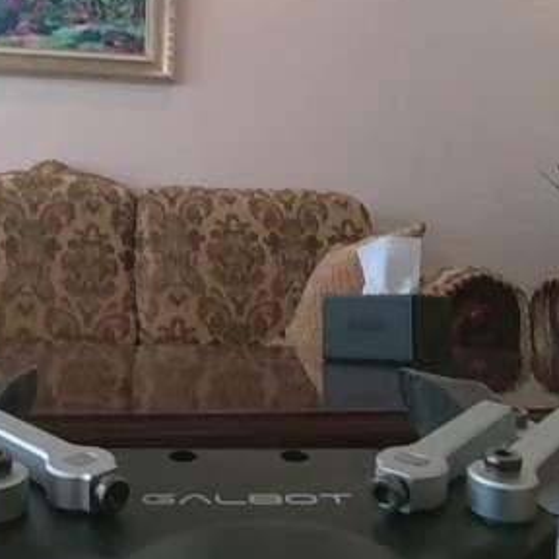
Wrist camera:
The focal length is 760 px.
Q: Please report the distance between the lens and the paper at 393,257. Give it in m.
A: ~0.923m.
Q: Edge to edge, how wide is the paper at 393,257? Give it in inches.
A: ~2.8in.
